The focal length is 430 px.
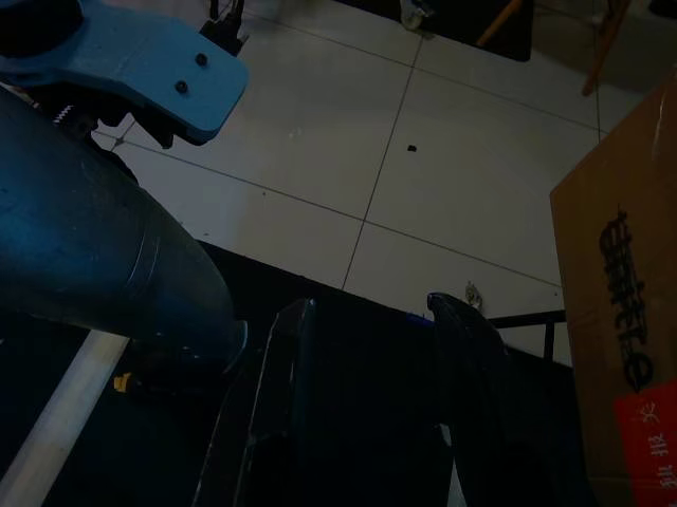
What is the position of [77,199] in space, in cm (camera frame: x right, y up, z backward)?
(-10.7, 1.9, -17.1)

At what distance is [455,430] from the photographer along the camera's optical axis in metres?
0.08

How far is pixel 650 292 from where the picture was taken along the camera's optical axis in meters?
0.28

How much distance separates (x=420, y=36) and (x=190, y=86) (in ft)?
4.22

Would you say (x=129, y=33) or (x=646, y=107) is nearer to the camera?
(x=129, y=33)

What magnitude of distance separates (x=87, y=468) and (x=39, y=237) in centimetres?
48.3

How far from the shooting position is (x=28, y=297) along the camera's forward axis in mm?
172

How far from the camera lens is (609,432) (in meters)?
0.29

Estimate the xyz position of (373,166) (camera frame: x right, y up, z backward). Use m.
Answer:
(0.080, 0.195, -1.043)

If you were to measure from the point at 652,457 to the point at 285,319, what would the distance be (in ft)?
0.93

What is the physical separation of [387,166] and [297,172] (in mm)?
222

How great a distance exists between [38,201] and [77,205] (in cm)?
1.6

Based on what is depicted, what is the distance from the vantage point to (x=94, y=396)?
21.21 inches

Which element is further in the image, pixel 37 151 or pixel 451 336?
pixel 37 151

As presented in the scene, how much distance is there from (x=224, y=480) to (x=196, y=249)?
0.709 feet

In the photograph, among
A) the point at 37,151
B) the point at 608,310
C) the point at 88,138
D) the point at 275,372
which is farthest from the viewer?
the point at 608,310

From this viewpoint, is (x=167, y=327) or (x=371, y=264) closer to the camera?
(x=167, y=327)

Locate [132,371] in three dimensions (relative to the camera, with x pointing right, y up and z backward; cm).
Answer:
(-27.2, -16.4, -54.8)

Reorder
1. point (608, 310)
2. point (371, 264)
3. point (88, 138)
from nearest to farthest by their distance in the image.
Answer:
point (88, 138), point (608, 310), point (371, 264)

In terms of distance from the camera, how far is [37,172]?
156mm

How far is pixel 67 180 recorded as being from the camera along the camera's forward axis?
0.17m

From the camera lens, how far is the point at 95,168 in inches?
7.24

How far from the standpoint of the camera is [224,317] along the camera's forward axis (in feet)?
1.05
